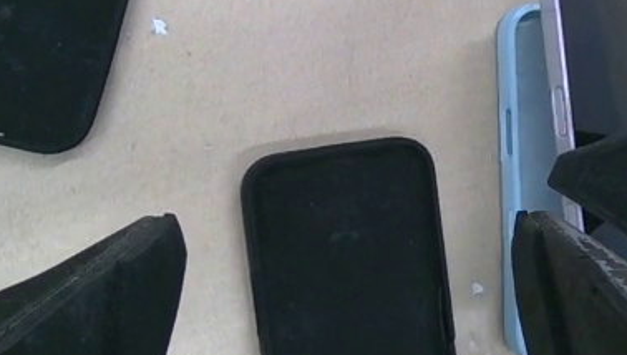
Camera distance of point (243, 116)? 267 mm
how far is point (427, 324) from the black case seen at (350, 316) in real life 33 mm
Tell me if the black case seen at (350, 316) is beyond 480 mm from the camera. no
